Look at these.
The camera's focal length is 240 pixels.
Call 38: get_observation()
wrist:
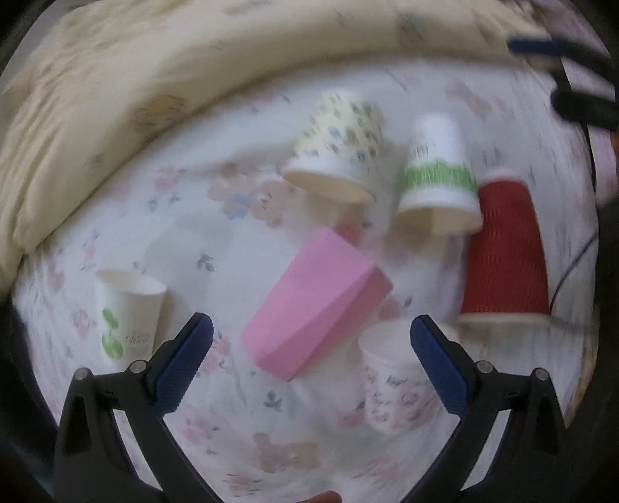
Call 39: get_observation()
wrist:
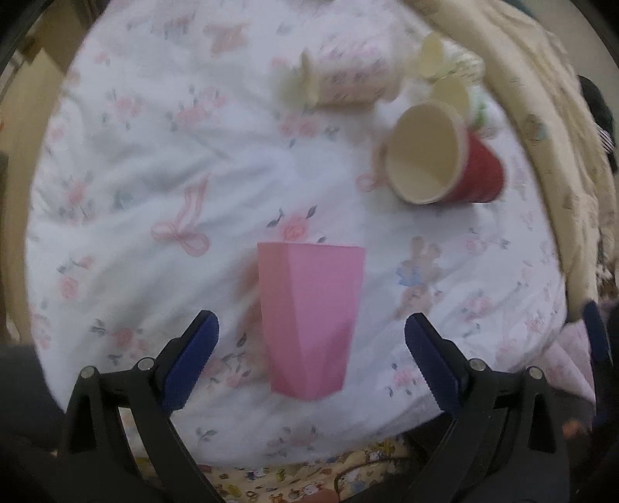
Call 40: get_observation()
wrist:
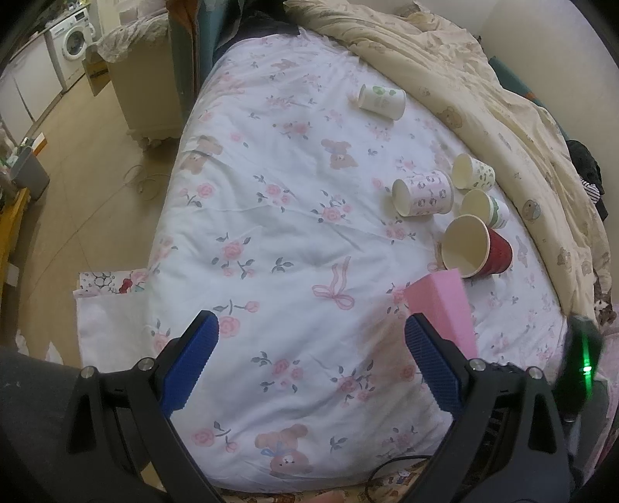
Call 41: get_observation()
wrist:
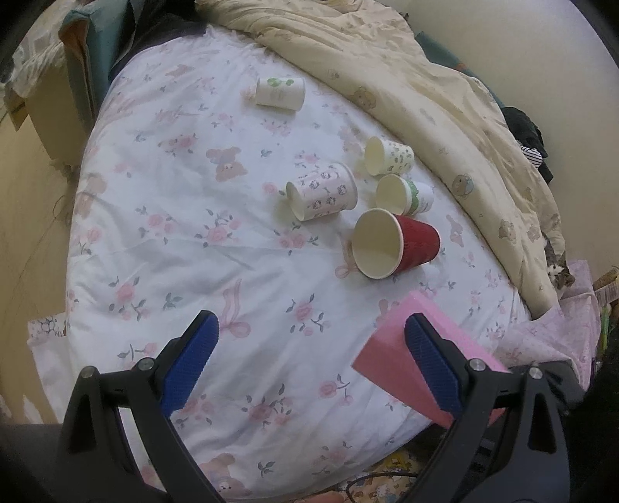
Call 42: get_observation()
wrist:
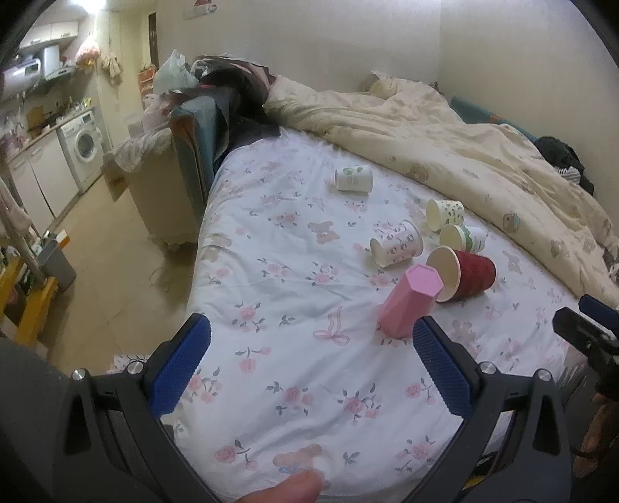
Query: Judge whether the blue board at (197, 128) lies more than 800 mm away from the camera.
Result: No.
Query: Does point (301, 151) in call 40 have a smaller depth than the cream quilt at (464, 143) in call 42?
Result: Yes.
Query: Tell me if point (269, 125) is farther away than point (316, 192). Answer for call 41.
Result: Yes.
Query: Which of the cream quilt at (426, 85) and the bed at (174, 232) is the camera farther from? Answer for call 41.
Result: The cream quilt.
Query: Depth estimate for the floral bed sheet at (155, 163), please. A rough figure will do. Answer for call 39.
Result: ~147 mm.
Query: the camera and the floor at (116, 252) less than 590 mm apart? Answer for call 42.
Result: No.
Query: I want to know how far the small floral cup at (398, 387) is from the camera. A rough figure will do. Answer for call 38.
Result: ~119 mm.
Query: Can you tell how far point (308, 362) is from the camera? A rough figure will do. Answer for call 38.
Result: ~140 mm.
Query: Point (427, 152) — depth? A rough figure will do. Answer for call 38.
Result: ~145 mm.
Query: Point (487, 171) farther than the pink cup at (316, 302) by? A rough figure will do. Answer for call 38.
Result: ~58 mm.
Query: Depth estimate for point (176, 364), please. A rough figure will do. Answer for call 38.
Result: ~72 mm.
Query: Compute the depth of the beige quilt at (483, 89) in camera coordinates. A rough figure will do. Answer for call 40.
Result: ~562 mm.
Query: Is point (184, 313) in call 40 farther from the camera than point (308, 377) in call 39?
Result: Yes.
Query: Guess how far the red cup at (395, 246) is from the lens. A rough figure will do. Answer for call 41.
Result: ~260 mm.
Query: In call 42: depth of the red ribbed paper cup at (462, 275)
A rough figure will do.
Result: ~290 mm.
